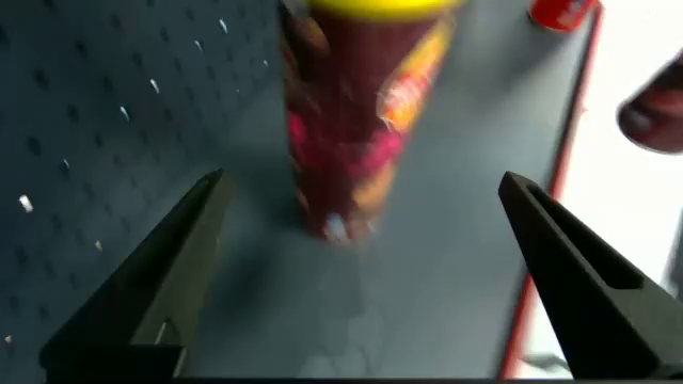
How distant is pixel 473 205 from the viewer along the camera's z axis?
0.304 metres

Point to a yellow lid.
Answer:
(382,6)

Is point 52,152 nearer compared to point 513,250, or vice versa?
point 52,152

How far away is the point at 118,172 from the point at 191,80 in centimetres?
8.7

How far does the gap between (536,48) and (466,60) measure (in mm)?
91

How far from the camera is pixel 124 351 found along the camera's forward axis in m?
0.064

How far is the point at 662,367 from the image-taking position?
63 millimetres

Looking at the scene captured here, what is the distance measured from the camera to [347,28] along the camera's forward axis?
0.368 feet

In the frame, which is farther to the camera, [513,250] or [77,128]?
[513,250]

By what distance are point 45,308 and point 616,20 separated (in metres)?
0.674

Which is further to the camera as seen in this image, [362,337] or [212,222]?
[362,337]

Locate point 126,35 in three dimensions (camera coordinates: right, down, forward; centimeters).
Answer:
(-12.6, -9.7, 20.6)

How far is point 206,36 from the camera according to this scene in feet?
0.864

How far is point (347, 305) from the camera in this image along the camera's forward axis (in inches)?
10.29

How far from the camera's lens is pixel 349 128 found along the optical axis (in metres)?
0.155

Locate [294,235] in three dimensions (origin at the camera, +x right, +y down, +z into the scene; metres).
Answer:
(-0.038, 0.029, 0.287)

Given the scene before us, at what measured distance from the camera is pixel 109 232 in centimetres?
25.3

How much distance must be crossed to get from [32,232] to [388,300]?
9.06 inches
